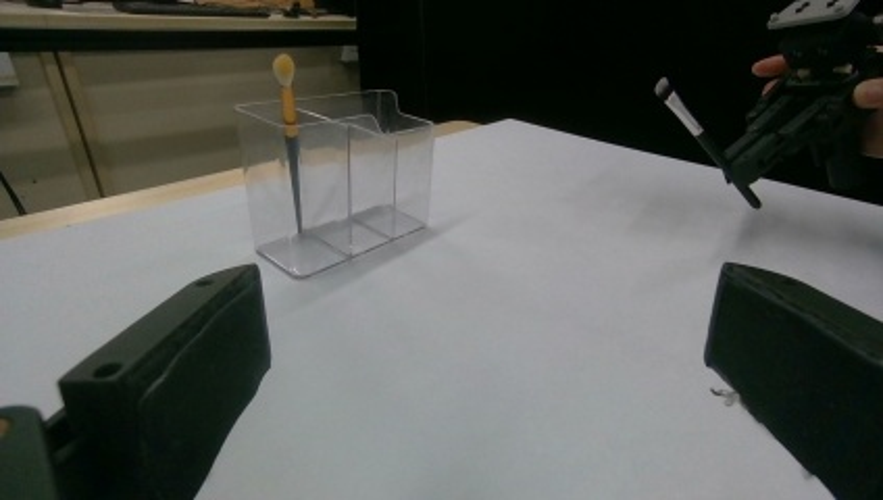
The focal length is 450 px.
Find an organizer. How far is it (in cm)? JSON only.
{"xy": [357, 173], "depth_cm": 29.5}
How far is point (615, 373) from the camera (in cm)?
24.2
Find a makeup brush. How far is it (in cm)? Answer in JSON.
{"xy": [284, 63], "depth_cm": 21.5}
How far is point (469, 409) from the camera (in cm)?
21.3
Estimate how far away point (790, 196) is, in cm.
50.6
